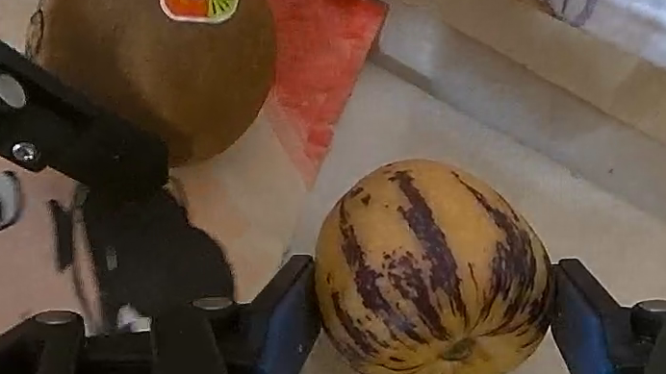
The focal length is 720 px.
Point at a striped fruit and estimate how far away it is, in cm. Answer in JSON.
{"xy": [436, 291], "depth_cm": 12.2}
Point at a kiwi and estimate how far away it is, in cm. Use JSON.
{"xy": [152, 27], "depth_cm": 14.7}
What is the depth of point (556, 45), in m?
0.212
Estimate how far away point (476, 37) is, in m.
0.216
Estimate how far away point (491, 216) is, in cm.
13.3
